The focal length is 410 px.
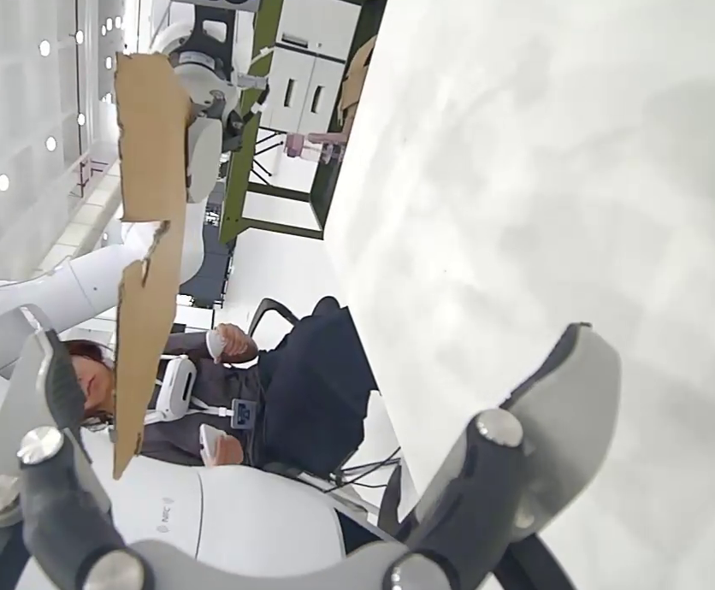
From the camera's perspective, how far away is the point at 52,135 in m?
5.317

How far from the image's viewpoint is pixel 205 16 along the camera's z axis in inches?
12.22

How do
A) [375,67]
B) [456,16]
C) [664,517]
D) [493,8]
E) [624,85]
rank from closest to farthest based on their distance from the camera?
[664,517] → [624,85] → [493,8] → [456,16] → [375,67]

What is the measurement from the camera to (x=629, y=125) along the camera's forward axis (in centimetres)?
24.4

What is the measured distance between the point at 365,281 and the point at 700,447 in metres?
0.437

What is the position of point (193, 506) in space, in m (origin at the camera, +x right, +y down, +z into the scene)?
(-0.183, 0.238, 0.426)

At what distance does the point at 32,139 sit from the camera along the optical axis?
194.34 inches

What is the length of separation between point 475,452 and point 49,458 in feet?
0.259

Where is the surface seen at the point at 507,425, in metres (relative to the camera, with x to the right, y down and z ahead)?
(0.028, 0.025, 0.081)

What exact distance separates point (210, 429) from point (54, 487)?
0.984m

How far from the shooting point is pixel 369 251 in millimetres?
595

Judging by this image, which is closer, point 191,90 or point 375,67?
point 191,90

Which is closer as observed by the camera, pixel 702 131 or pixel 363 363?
pixel 702 131

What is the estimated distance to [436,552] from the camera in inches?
2.57

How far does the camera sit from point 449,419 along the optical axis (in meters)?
0.374

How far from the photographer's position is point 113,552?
0.178 ft

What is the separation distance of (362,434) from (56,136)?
270.92 inches

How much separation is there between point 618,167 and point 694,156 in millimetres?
42

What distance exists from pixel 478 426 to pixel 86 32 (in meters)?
7.979

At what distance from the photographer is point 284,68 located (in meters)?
1.584

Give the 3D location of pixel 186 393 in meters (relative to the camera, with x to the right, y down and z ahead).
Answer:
(-0.434, 0.249, 0.969)

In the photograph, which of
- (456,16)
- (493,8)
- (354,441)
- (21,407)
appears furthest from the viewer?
(354,441)

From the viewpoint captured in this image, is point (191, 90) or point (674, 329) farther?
point (191, 90)
